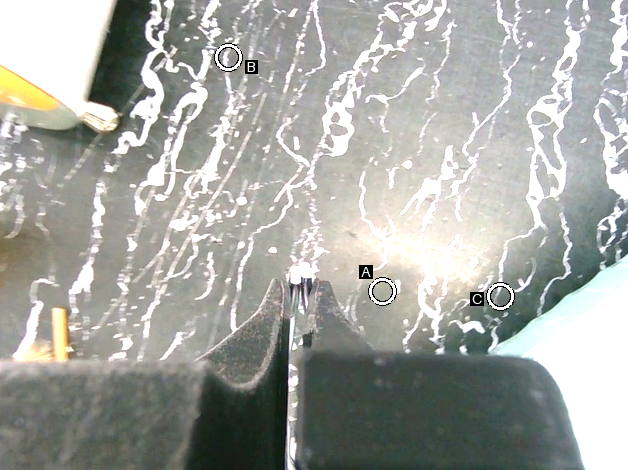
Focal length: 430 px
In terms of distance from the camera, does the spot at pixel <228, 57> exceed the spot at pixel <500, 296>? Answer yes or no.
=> yes
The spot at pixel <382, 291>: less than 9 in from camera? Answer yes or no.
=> no
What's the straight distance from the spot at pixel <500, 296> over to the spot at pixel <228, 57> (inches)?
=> 11.7
